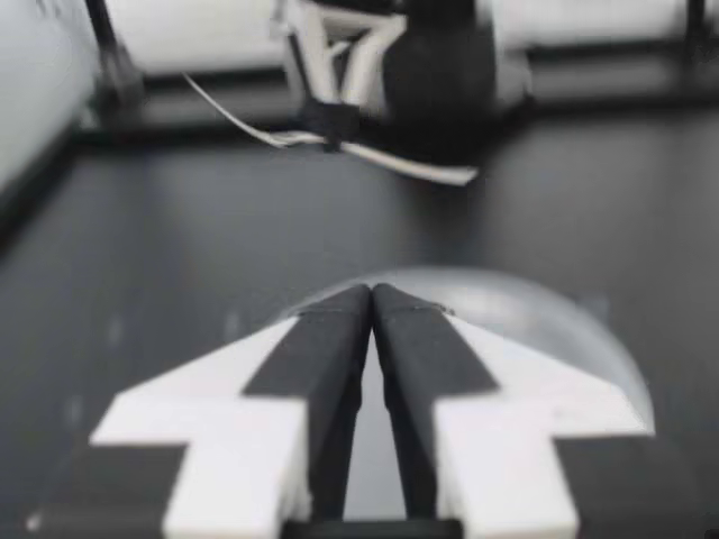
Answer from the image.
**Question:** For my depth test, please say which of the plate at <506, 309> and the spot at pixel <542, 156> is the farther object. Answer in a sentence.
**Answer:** The more distant is the spot at pixel <542, 156>.

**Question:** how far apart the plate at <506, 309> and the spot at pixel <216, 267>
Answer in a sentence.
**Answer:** I'd say 24.2 cm.

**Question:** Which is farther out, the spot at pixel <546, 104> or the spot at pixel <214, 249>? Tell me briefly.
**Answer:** The spot at pixel <546, 104>.

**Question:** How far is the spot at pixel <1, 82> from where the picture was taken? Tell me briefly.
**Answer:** Roughly 75.0 cm.

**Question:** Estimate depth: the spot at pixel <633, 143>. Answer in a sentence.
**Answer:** It's 69.1 cm away.

